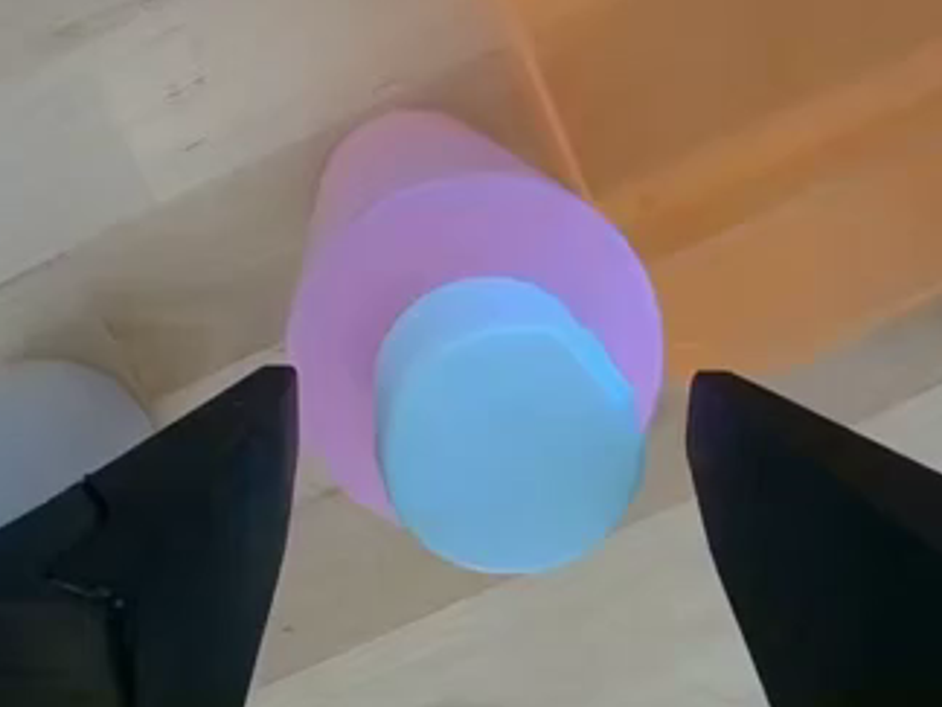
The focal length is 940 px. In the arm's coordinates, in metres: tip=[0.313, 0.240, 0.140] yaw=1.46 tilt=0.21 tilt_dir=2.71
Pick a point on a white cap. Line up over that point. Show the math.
White cap: at (478, 341)
Going straight down, the gripper lands at: (491, 409)
Offset right in the image ≈ -0.003 m
Offset up in the image ≈ 0.012 m
Image right, in the arm's axes = (cos(yaw), sin(yaw)) = (cos(1.46), sin(1.46)) = (0.111, 0.994)
Image up, in the arm's axes = (-sin(yaw), cos(yaw)) = (-0.994, 0.111)
Move = offset right * image right + offset up * image up = -0.003 * (0.111, 0.994) + 0.012 * (-0.994, 0.111) = (-0.012, -0.002) m
Goal = tip + move = (0.313, 0.240) + (-0.012, -0.002) = (0.301, 0.238) m
Distance to move = sqrt((-0.012)^2 + (-0.002)^2) = 0.012 m
Already lined up (within 0.02 m)? 0.012 < 0.02, so yes
